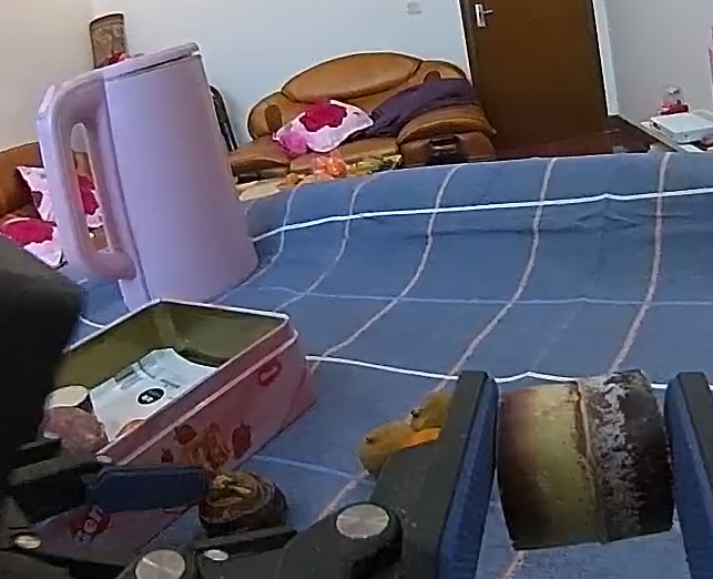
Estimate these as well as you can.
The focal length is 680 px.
Question: Does the surface at <452, 122> sit beyond the 1000mm mark from the camera?
Answer: yes

Question: Distance from the surface at <488, 262> to the surface at <593, 416>? (Unit: mm)
Answer: about 376mm

Question: Nearer to camera: the surface at <29, 69>, or the surface at <488, 262>?
Answer: the surface at <488, 262>

Question: Estimate the camera's range to the surface at <115, 486>. (Unit: mm)
Answer: about 252mm

Question: What's the z-distance of the surface at <21, 500> from the camera? (Unit: mm)
Answer: about 161mm

